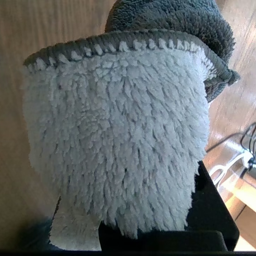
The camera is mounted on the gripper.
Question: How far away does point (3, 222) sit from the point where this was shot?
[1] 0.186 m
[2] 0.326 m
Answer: [2]

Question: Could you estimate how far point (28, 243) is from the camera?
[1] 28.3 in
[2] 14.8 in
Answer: [2]

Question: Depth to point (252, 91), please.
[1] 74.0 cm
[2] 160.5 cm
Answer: [1]

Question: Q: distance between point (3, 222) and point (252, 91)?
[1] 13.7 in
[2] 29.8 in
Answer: [2]

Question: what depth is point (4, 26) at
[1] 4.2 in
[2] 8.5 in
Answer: [2]

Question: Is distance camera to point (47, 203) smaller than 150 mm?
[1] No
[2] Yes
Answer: [1]

